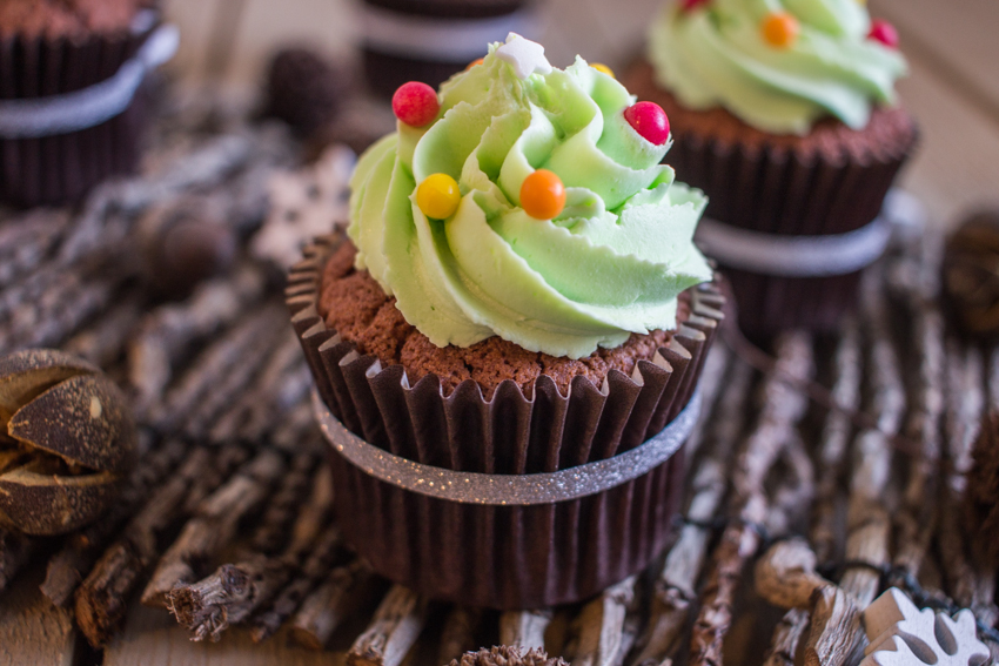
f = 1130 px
<question>Which is closest to the camera between the green frosting swirl located at <514, 248> and the dark brown nut located at <186, 243>?</question>
<answer>green frosting swirl</answer>
<question>The pleated cupcake wrapper located at <502, 448> is how far from the camera? Give it in inches. Number only.</question>
<answer>6.5</answer>
<question>What's the minimum gripper opening that fits around the dark brown nut located at <186, 243>? Give it in inches. Number only.</question>
<answer>0.8</answer>
<question>Next, the distance between the pleated cupcake wrapper located at <502, 448> and the cupcake located at <509, 336>. Give it in inches. Number only.</question>
<answer>0.7</answer>
<question>Judging by the image, how wide do you think the cupcake located at <509, 336> is? Give it in inches. Number only.</question>
<answer>2.4</answer>
